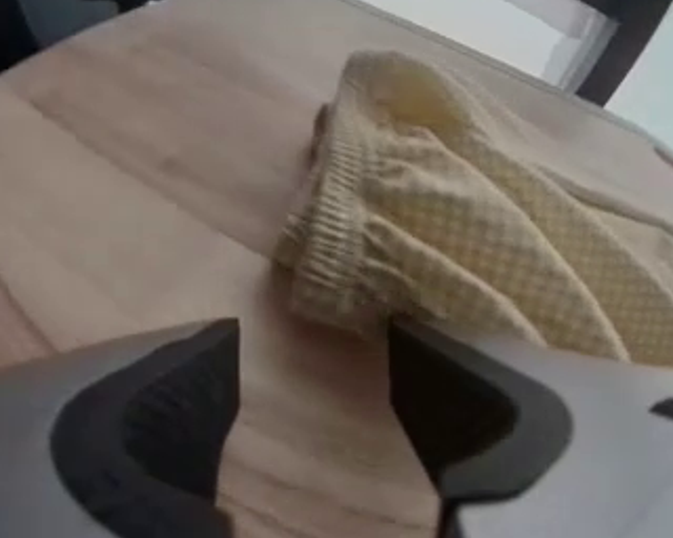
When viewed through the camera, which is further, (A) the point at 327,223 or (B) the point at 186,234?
(B) the point at 186,234

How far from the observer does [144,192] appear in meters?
0.137

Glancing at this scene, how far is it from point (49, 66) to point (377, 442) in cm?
32.2

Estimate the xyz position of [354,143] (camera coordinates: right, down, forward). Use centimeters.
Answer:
(0.7, -4.7, 11.3)

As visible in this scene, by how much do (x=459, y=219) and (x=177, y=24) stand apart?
0.995ft

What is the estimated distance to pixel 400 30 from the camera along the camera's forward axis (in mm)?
296

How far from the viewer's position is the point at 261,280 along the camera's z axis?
13.4cm

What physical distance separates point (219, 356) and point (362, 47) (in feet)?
0.969

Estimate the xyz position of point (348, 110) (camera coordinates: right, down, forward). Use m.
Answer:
(0.005, -0.063, 0.115)

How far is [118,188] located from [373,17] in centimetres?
35.0

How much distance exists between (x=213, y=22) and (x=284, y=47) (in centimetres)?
8.6

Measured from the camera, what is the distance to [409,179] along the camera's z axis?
11.0cm

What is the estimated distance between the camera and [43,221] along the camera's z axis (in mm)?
115

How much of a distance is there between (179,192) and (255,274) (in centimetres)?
5.8

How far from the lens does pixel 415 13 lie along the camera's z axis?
549mm

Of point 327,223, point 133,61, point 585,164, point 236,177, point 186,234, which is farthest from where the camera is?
point 585,164

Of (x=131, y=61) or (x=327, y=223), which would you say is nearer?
(x=327, y=223)

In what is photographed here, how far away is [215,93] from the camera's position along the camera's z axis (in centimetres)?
18.0

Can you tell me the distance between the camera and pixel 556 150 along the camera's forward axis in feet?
0.769

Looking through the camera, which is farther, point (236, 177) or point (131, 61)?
point (131, 61)

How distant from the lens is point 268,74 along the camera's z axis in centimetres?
20.1

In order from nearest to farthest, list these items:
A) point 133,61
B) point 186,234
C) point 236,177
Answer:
point 186,234, point 236,177, point 133,61

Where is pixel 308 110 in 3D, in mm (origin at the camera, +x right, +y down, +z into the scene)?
(-18, -105, 191)
